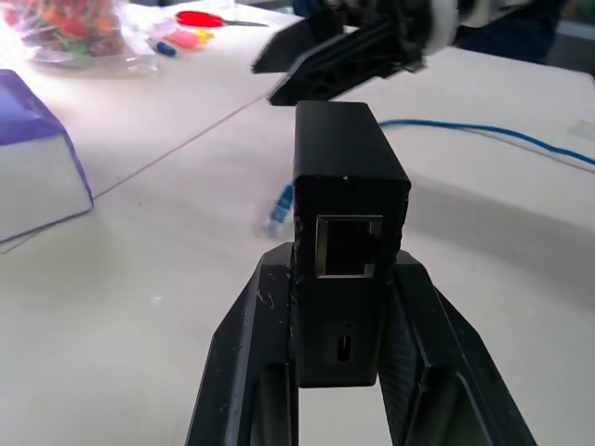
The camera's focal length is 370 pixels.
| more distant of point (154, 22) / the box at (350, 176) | Point (154, 22). |
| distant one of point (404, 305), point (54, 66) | Point (54, 66). |
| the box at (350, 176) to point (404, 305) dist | 2.7 centimetres. |
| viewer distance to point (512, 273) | 23.3 centimetres. |
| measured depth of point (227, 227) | 24.7 centimetres. |
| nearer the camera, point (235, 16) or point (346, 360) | Point (346, 360). |
